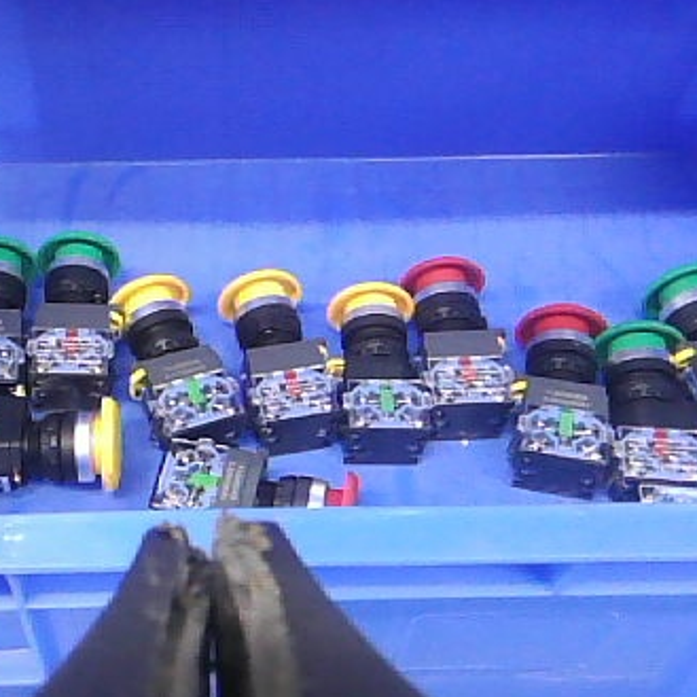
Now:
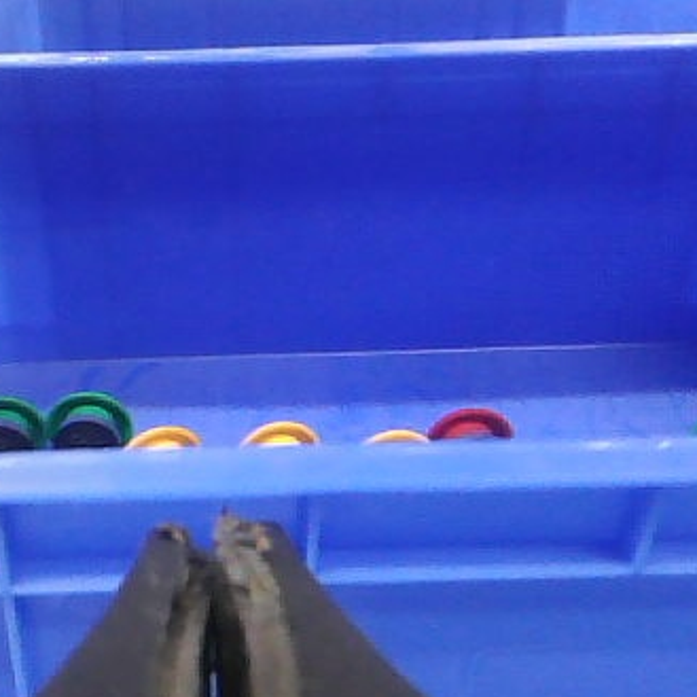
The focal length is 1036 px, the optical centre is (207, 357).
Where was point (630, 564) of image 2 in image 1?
[551, 587]
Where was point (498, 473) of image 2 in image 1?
[443, 547]
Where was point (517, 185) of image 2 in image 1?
[524, 2]
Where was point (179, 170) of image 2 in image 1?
out of view
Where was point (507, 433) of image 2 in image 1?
[479, 281]
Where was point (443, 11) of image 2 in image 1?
out of view
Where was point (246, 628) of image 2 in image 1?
on the gripper
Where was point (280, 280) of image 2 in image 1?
[270, 91]
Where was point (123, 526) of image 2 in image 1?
[120, 572]
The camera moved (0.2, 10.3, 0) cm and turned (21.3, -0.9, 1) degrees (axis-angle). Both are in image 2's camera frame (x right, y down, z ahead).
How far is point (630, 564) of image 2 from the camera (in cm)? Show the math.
Match in image 1: (551, 587)
Lens distortion: small
Corrected for the turn = (551, 587) rotated by (-21.3, 0.9, -1) degrees = (640, 1046)
Shift in y = 1046 − 564 = 482 px
Pixels from centre = 1046 − 357 = 689 px
Depth = (focal length × move down − pixels from centre × move ahead) / shift = (1036 × 10.3 − 689 × 0) / 482 = (10670.8 − 0) / 482 = 10670.8 / 482 = 22.1 cm
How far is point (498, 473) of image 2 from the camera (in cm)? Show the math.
Match in image 1: (443, 547)
Lens distortion: small
Corrected for the turn = (443, 547) rotated by (-21.3, 0.9, -1) degrees = (506, 993)
Shift in y = 993 − 473 = 520 px
Pixels from centre = 993 − 357 = 636 px
Depth = (focal length × move down − pixels from centre × move ahead) / shift = (1036 × 10.3 − 636 × 0) / 520 = (10670.8 − 0) / 520 = 10670.8 / 520 = 20.5 cm
